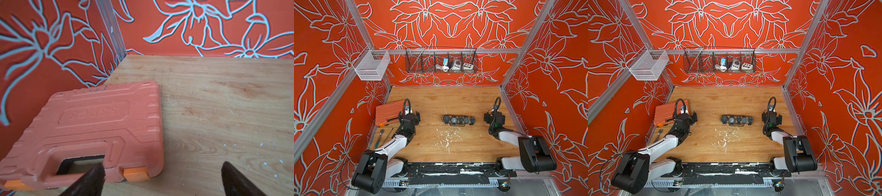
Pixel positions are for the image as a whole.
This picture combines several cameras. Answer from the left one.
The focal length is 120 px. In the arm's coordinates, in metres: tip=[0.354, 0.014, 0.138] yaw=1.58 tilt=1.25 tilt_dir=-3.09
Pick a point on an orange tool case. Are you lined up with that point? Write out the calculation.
Orange tool case: at (100, 127)
Spot straight below the gripper: (170, 194)
Gap right in the image ≈ -0.114 m
Gap up in the image ≈ 0.084 m
Image right, in the arm's axes = (cos(yaw), sin(yaw)) = (cos(1.58), sin(1.58)) = (-0.009, 1.000)
Image up, in the arm's axes = (-sin(yaw), cos(yaw)) = (-1.000, -0.009)
Move = gap right * image right + gap up * image up = -0.114 * (-0.009, 1.000) + 0.084 * (-1.000, -0.009) = (-0.083, -0.115) m
New position = tip + move = (0.354, 0.014) + (-0.083, -0.115) = (0.271, -0.101) m
Distance to move = sqrt((-0.083)^2 + (-0.115)^2) = 0.142 m
Lined up (within 0.02 m)? 0.142 >= 0.02, so no
